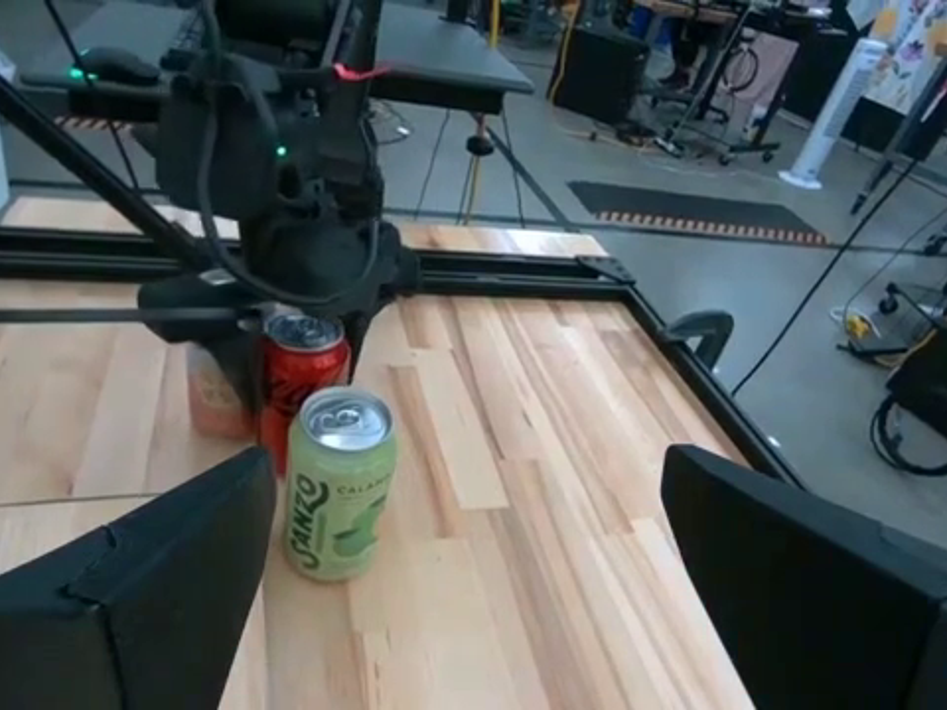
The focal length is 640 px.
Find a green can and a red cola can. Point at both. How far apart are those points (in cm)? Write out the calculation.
Green can: at (340, 466), depth ≈ 35.8 cm
Red cola can: at (306, 344), depth ≈ 42.7 cm
Difference in the image plane ≈ 7.7 cm
Depth difference = 42.7 - 35.8 = 6.9 cm
Distance = √(difference in the image plane² + depth difference²) = √(7.7² + 6.9²) = 10.3 cm
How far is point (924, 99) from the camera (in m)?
3.735
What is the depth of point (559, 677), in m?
0.397
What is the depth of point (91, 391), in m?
0.525
